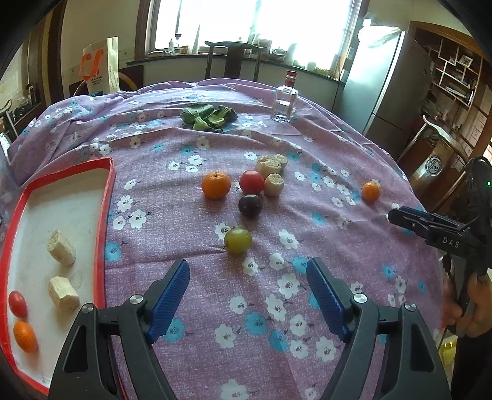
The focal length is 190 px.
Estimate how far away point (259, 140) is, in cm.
34.1
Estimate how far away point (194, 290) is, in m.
0.160
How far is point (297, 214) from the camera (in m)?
0.242
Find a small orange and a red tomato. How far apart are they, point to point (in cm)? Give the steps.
Small orange: at (216, 184), depth ≈ 22.1 cm
Red tomato: at (251, 182), depth ≈ 23.7 cm
Gap in the image plane ≈ 4.3 cm
Depth gap = 23.7 - 22.1 = 1.6 cm
Straight-line distance = √(gap in the image plane² + depth gap²) = √(4.3² + 1.6²) = 4.6 cm
